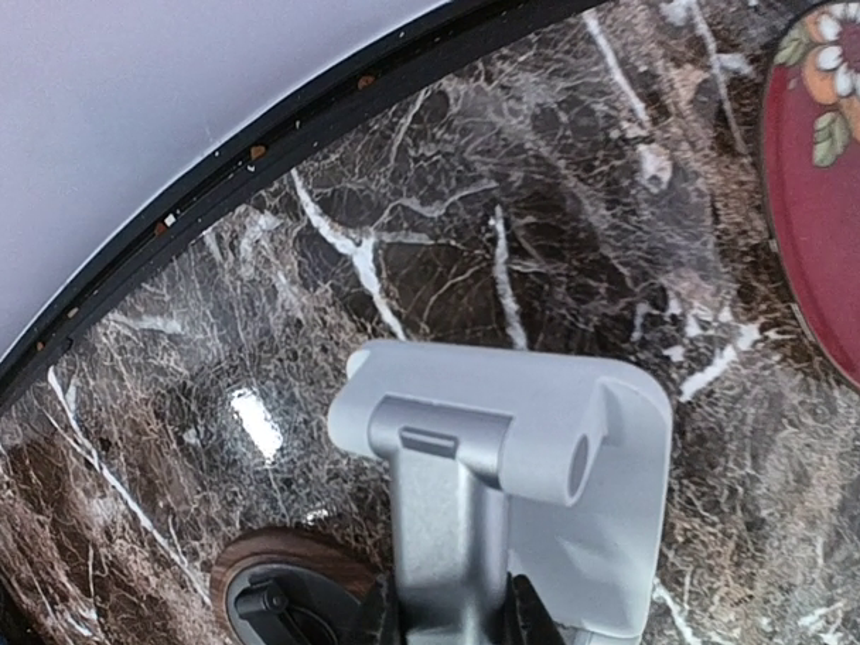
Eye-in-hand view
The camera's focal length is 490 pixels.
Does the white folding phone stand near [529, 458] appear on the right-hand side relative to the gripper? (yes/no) Yes
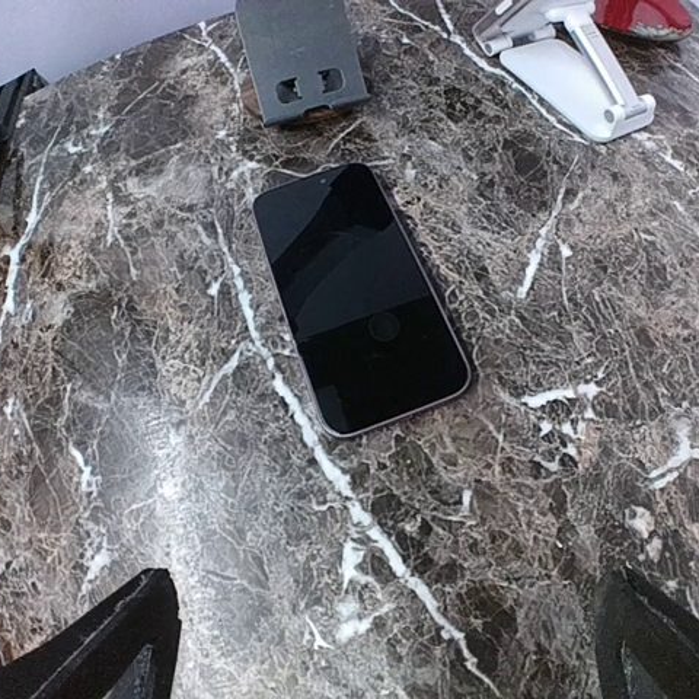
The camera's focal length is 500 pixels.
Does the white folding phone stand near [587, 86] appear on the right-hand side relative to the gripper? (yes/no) Yes
